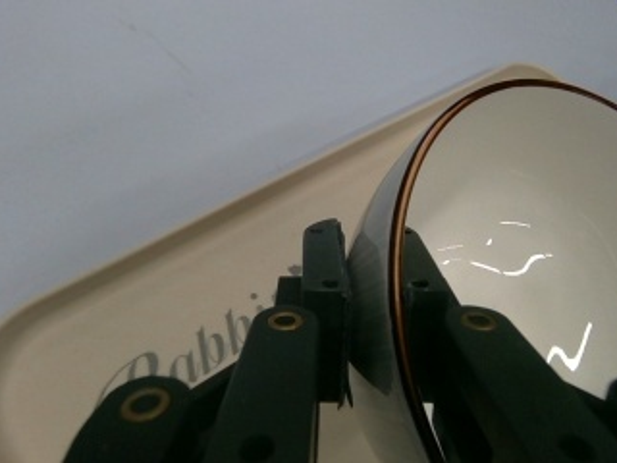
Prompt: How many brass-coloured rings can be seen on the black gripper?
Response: Three rings

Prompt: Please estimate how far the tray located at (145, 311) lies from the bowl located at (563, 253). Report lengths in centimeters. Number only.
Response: 15.1

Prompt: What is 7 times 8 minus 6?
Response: It is 50

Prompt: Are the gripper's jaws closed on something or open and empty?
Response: The jaws are closed on the rim of a bowl.

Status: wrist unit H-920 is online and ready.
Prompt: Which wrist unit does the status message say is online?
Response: The wrist unit that is online is H-920.

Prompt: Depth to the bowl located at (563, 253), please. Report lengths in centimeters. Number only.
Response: 12.2

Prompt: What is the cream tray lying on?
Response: The tray is lying on a pale, bluish surface.

